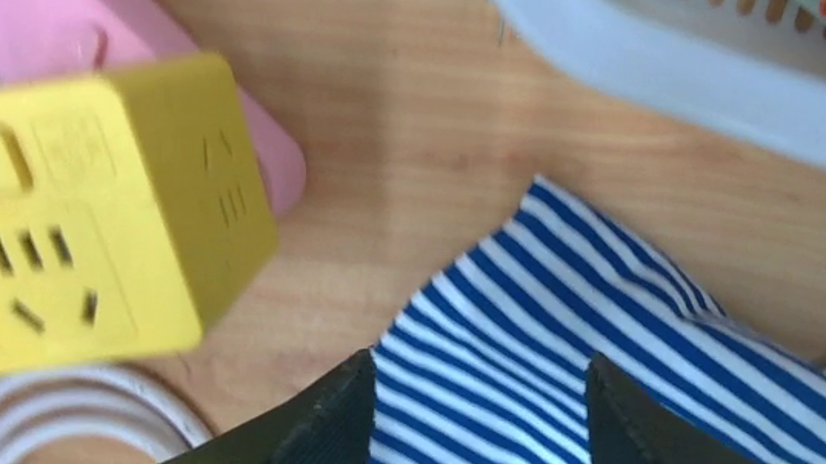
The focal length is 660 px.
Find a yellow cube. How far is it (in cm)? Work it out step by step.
Position in the image: (65, 209)
Edges: (46, 82), (90, 361)
Size in pixels = √((90 − 46)² + (361 − 82)²) = 282 px
Actual size ≈ 5.9 cm
Distance from the camera = focal length × actual size / size in pixels = 660 × 5.9 / 282 = 13.8 cm
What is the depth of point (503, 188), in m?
0.22
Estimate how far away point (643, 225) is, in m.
0.22
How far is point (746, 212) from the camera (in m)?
0.22
